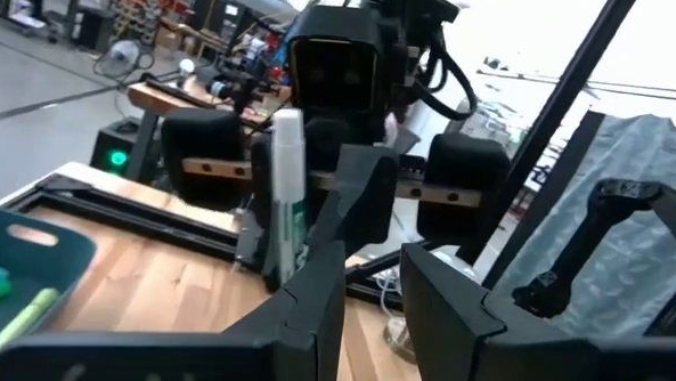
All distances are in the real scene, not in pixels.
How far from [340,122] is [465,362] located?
0.545ft

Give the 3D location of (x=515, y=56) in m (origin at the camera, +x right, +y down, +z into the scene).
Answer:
(2.225, -1.674, 4.576)

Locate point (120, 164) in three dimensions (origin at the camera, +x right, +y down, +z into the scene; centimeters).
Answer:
(-114.0, -13.4, 195.0)

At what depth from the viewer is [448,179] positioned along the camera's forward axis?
20.5 cm

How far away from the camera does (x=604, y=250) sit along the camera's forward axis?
2034 millimetres

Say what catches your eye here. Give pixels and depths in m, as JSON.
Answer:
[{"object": "teal bin", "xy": [24, 257], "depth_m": 0.422}]

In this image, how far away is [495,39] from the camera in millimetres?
4678

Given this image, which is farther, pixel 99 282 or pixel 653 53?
pixel 653 53

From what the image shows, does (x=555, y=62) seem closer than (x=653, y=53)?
No

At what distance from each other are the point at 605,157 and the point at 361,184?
2.614m

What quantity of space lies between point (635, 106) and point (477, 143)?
4.343m

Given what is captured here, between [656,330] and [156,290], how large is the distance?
2.219 m

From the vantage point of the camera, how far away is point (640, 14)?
360.0 centimetres

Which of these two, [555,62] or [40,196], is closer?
[40,196]

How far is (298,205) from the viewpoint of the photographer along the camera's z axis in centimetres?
13.2

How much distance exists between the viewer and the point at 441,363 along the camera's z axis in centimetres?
7.4

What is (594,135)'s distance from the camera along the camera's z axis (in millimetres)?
2356

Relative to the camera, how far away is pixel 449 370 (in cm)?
7.1
